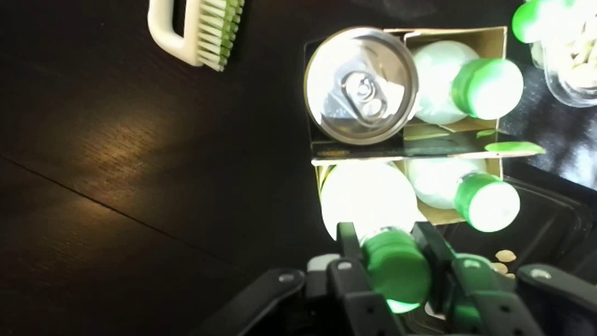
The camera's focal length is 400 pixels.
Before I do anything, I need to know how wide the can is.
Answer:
5.5 centimetres
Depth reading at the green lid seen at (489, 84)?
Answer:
17.2 centimetres
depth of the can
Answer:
19.1 centimetres
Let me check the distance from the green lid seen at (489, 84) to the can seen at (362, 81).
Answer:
5.6 centimetres
